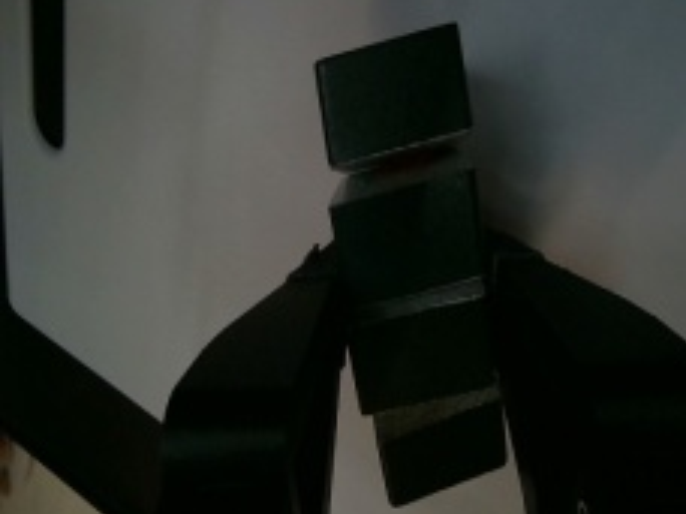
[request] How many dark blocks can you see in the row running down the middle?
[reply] There are four dark blocks.
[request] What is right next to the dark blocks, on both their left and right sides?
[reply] your black gripper fingers
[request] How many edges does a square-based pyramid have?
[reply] A square-based pyramid has eight edges.
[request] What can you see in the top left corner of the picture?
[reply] a long, dark, rounded slot shape
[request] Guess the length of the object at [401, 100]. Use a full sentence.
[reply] In real life, the object at [401, 100] is about 3.4 cm long.
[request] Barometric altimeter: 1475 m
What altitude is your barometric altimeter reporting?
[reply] 1475 m
